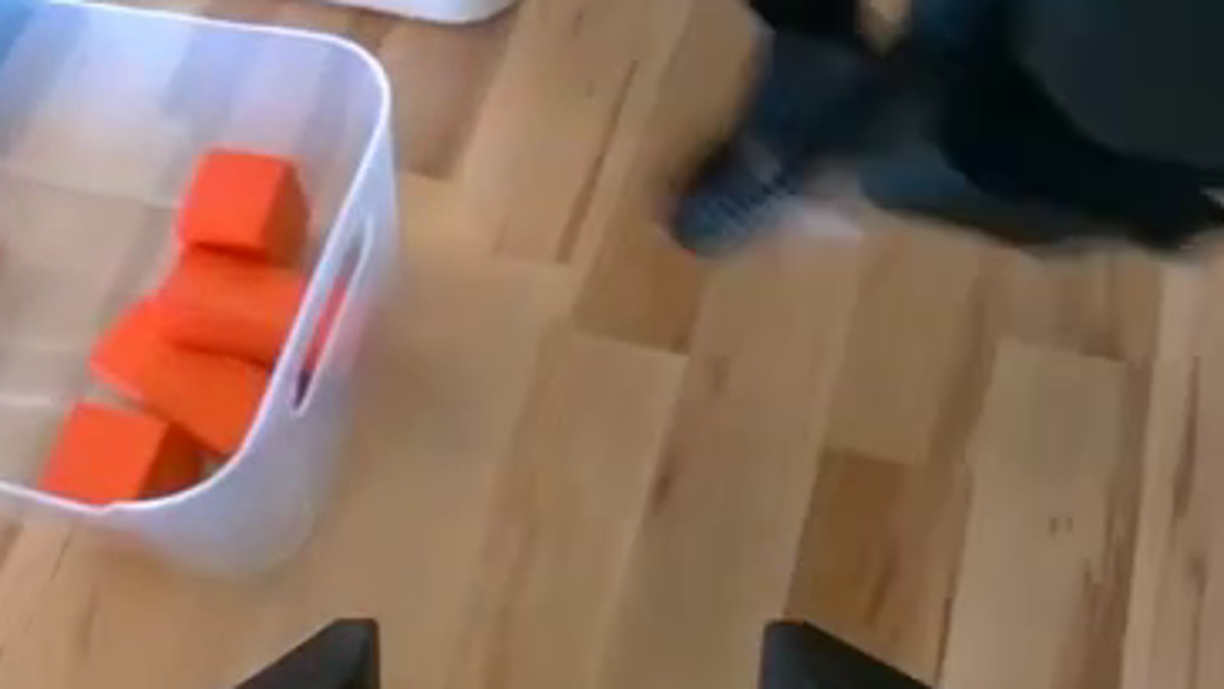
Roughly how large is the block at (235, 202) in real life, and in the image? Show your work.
Real size ≈ 3.6 cm
Opposite edges: (187, 193), (306, 216)
Apparent size = sqrt((306 - 187)^2 + (216 - 193)^2) = 121 px
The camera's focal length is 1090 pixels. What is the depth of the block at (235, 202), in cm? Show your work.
Distance from the camera = focal length * real size / apparent size = 1090 * 3.6 / 121 = 32.4 cm
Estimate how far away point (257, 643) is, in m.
0.305
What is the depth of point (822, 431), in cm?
31.5
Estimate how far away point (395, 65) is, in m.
0.382
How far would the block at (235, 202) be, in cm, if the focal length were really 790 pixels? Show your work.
Distance from the camera = focal length * real size / apparent size = 790 * 3.6 / 121 = 23.5 cm
